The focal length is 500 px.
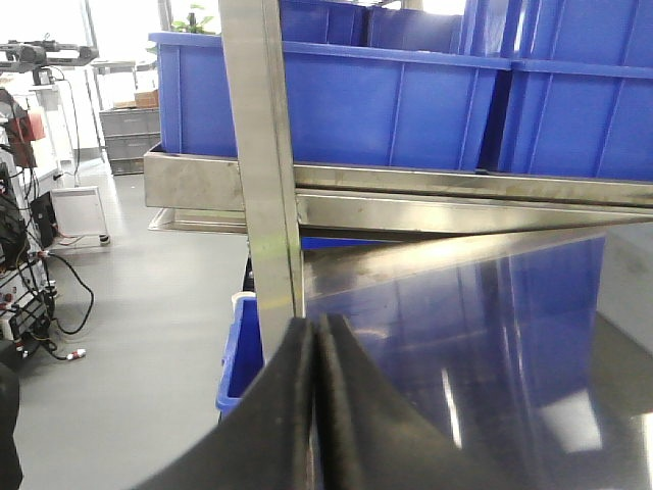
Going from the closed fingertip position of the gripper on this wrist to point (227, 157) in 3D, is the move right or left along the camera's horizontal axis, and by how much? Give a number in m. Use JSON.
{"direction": "left", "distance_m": 0.115}

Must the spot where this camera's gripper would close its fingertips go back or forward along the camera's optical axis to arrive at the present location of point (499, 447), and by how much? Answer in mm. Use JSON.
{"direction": "forward", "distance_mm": 184}

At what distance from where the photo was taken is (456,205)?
645 millimetres

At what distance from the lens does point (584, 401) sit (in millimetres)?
339

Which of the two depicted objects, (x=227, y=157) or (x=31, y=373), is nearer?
(x=227, y=157)

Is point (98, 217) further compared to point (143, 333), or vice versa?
point (98, 217)

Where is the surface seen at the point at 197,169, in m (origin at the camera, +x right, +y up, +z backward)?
(-0.151, 0.068, -0.644)

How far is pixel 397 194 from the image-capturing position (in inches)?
25.97

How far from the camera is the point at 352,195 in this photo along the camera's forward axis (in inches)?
25.34

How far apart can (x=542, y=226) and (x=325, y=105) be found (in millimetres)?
326

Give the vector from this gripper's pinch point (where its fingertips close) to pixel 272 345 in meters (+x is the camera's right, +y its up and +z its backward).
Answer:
(-0.058, -0.136, -0.563)

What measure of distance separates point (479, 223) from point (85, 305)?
6.448 ft

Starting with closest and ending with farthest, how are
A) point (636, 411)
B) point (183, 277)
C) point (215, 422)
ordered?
1. point (636, 411)
2. point (215, 422)
3. point (183, 277)

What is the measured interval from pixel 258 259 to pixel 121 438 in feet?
3.555

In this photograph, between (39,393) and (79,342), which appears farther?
(79,342)

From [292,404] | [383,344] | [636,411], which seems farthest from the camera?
[383,344]

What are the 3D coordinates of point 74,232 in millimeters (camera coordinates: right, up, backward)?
(-1322, -50, -2788)

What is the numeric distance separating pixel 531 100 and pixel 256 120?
381 millimetres

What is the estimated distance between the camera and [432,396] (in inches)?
13.84

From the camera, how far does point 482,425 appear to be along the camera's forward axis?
323mm

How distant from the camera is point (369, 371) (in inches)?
3.60

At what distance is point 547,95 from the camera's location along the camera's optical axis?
2.259ft

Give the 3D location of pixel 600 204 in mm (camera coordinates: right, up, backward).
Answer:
(386, 25, -690)

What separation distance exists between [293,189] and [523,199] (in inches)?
12.44

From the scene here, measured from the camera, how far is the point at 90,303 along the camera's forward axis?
7.163 feet

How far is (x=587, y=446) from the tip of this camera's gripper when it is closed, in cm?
26.1

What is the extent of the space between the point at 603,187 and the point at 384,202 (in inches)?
11.80
